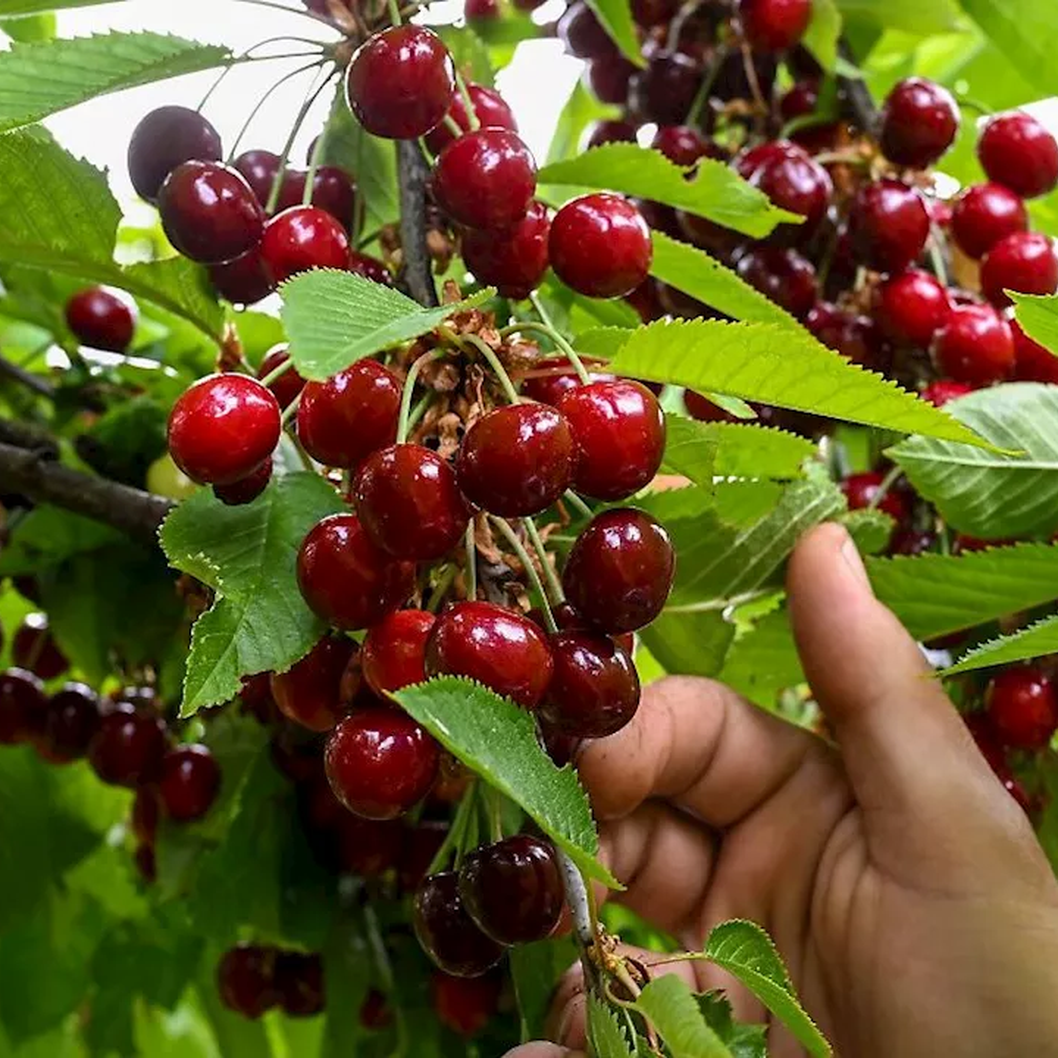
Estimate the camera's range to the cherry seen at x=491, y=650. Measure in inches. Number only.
14.5
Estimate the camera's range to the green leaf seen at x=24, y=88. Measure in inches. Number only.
14.9
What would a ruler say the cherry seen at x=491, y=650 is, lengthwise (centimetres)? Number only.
2.1
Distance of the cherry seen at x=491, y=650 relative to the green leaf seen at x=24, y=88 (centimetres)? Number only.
12.6
